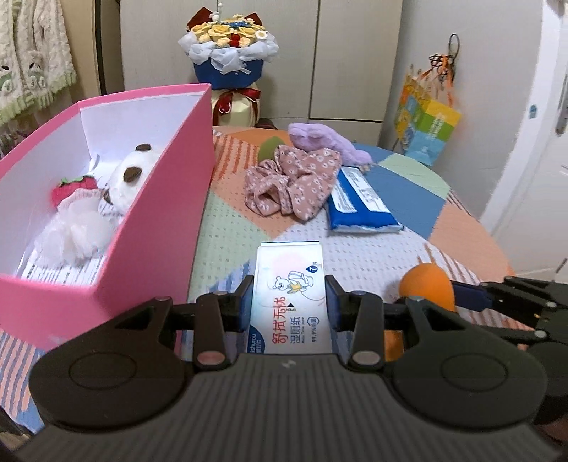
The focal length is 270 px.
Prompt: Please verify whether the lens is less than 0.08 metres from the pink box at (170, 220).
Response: Nope

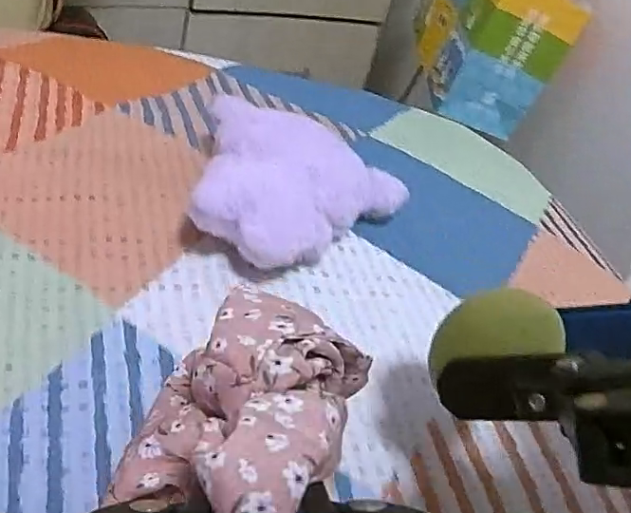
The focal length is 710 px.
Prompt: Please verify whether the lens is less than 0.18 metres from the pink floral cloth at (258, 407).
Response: Yep

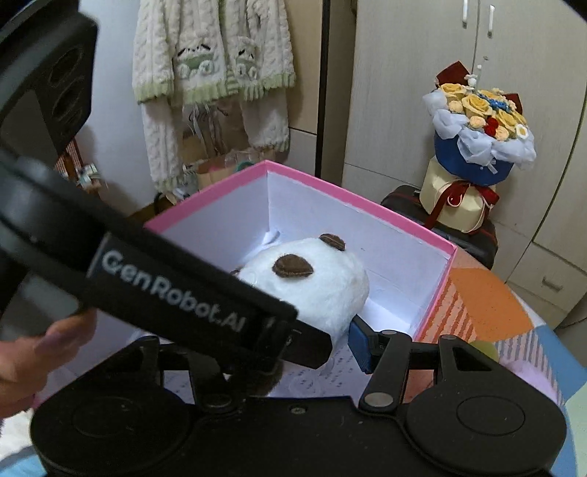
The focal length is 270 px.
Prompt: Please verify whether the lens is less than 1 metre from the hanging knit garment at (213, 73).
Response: Yep

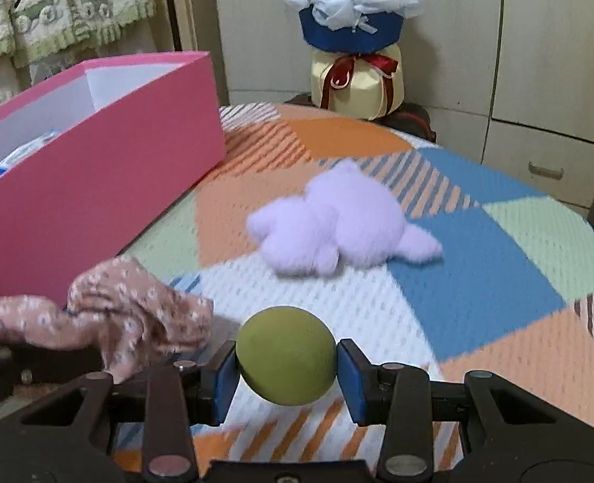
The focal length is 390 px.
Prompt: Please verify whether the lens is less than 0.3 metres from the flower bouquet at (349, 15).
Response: Nope

